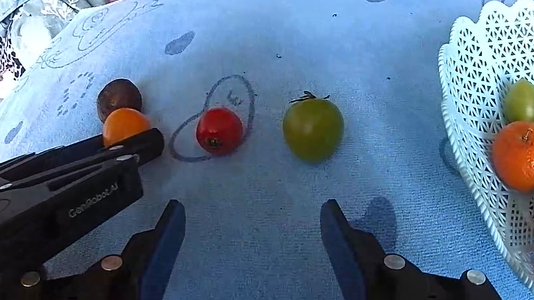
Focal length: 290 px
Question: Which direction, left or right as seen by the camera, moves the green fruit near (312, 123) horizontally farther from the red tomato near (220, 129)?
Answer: right

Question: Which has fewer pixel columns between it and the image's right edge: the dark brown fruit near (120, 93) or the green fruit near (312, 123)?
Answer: the green fruit

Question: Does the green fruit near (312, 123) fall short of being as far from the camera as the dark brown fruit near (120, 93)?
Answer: yes

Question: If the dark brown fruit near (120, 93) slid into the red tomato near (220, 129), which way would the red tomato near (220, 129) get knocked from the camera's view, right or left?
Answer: right

